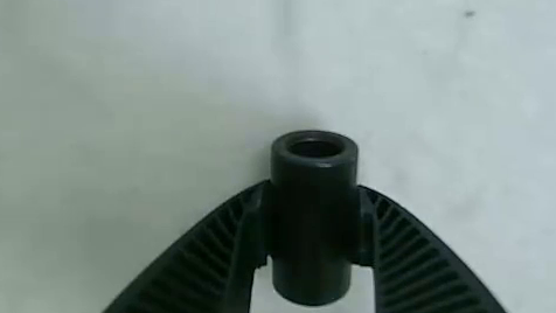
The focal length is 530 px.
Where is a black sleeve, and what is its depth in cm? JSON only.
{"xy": [317, 166], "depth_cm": 11.9}
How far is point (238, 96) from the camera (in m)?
0.14
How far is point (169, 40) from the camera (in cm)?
13.7
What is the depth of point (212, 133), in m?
0.15
